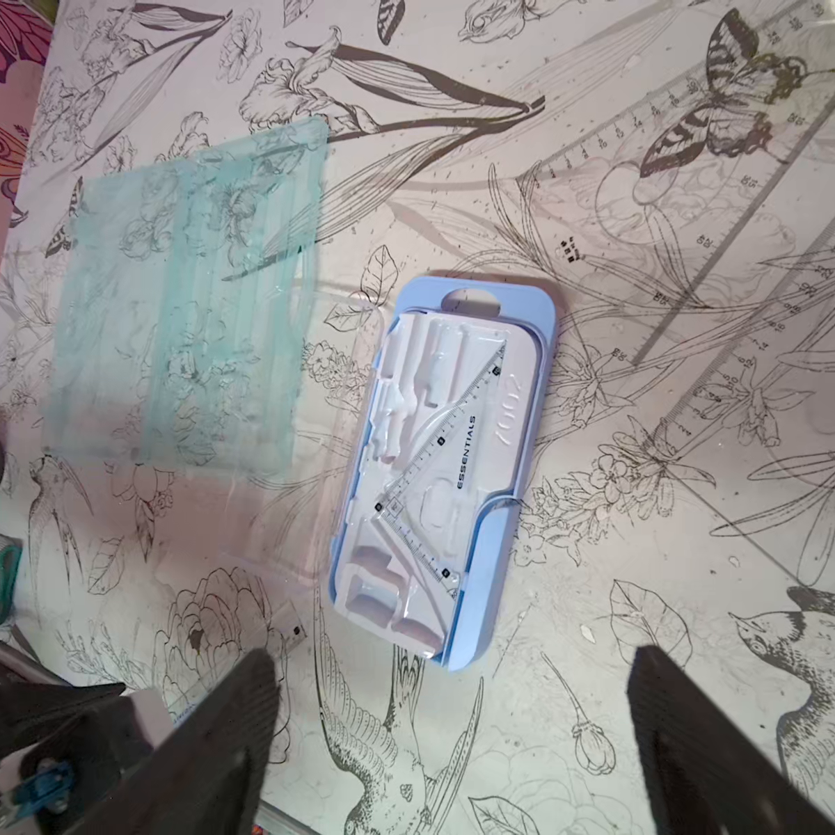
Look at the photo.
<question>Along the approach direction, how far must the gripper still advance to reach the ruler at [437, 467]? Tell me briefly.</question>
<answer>Around 0.165 meters to go.</answer>
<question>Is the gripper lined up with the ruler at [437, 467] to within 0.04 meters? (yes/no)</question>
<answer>no</answer>
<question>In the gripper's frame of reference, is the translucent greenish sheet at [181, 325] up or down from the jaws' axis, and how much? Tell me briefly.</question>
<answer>You'd move 0.032 meters down.</answer>
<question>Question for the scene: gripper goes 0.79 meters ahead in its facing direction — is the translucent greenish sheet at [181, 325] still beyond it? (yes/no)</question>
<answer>no</answer>
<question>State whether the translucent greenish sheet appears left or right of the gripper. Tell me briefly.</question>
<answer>I'm going with left.</answer>
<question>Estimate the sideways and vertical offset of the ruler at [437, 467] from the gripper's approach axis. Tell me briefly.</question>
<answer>It's 0.010 meters left and 0.061 meters down.</answer>
